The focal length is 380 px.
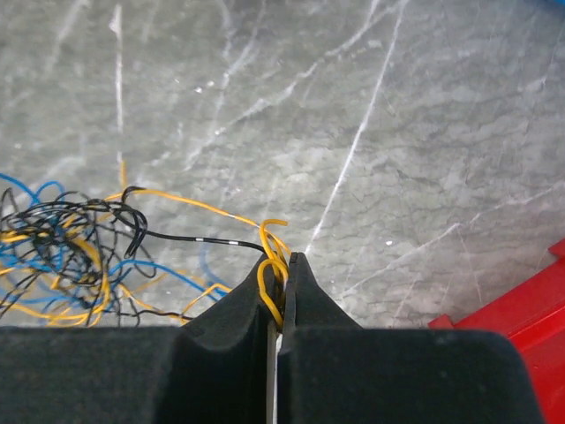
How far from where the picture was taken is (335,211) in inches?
10.60

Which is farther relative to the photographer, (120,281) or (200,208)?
(120,281)

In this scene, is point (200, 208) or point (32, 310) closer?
point (200, 208)

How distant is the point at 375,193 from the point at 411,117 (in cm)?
5.7

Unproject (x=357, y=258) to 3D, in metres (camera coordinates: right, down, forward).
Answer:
(0.053, 0.032, 0.267)

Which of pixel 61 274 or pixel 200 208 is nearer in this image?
pixel 200 208

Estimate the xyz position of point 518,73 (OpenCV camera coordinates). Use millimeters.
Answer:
(151, -88, 236)

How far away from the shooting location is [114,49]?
0.309m

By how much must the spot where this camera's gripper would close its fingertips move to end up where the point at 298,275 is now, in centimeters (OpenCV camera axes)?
(0.4, 0.0, -3.9)

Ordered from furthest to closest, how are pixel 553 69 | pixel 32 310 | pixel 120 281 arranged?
1. pixel 32 310
2. pixel 120 281
3. pixel 553 69

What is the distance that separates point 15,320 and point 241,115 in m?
0.272

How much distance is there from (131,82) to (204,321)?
10.90 inches

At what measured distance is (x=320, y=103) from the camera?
0.269 metres

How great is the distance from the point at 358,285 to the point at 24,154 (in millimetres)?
301

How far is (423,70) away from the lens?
0.822 ft

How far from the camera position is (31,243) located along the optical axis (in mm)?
336

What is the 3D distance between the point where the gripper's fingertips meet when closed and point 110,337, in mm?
117

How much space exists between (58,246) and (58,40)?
172 millimetres

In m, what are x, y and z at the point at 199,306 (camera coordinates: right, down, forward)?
(-0.063, 0.073, 0.299)

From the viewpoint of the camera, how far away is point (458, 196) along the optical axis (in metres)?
0.248

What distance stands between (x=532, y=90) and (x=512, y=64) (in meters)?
0.021

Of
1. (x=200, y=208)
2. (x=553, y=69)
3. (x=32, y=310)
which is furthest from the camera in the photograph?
(x=32, y=310)

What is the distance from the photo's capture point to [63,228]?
1.075 feet

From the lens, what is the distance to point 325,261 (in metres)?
0.272

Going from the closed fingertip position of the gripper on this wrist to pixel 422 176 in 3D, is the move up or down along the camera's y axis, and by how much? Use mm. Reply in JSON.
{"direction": "up", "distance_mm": 42}

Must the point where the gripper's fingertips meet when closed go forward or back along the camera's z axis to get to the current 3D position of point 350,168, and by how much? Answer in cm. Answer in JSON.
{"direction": "forward", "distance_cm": 11.6}

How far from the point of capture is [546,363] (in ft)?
0.774
